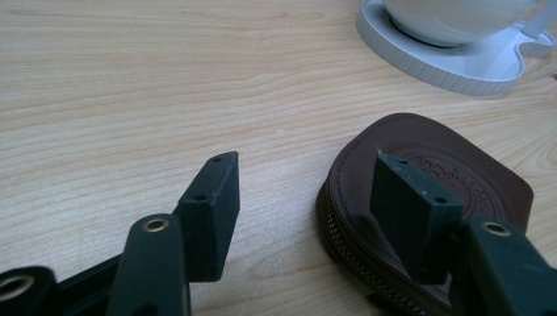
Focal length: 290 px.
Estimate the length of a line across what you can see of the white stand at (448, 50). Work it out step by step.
Actual span ≈ 16.4 cm
Opposite edges: (362, 37), (523, 62)
Span in pixels = √((523 − 362)² + (62 − 37)²) = 163 px
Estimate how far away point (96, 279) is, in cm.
6.1
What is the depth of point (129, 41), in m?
0.204
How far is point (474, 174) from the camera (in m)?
0.142
